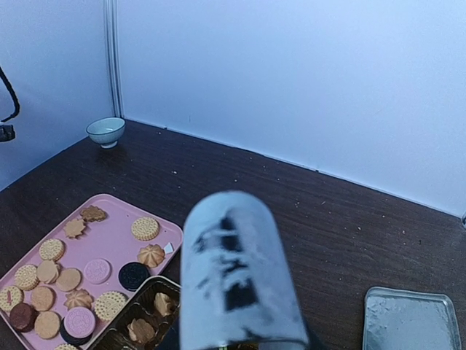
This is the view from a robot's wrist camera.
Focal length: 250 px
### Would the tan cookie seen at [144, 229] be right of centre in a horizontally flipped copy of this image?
yes

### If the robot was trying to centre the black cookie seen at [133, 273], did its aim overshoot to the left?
no

